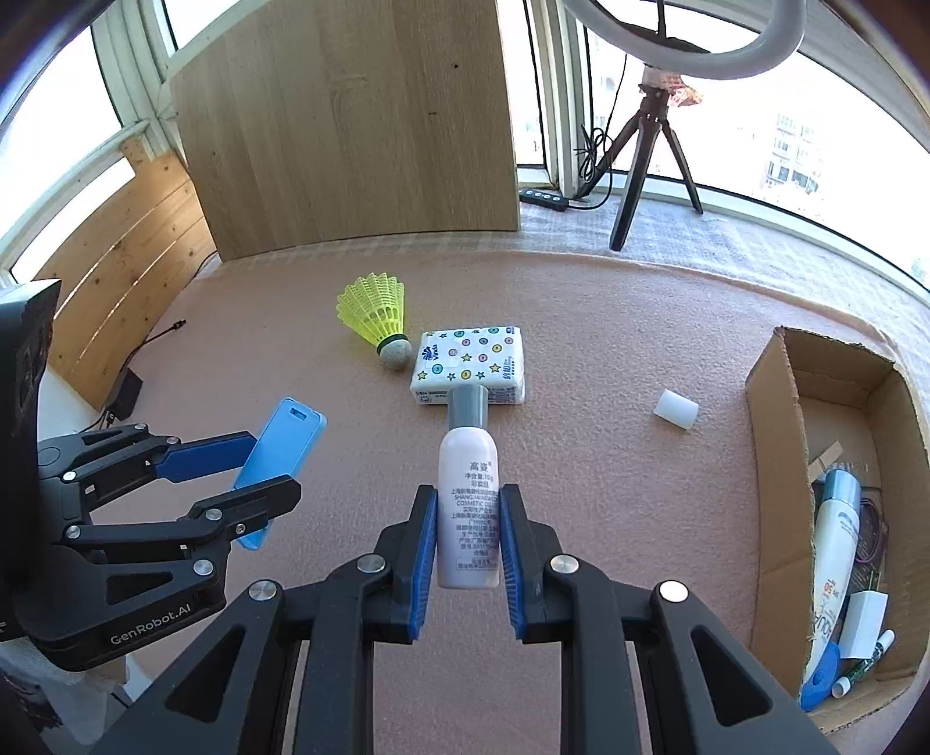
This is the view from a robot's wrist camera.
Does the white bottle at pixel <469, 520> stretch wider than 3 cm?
No
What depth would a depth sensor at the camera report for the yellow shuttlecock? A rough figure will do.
Roughly 28 cm from the viewpoint.
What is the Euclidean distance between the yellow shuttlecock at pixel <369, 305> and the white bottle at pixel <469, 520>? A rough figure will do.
approx 22 cm
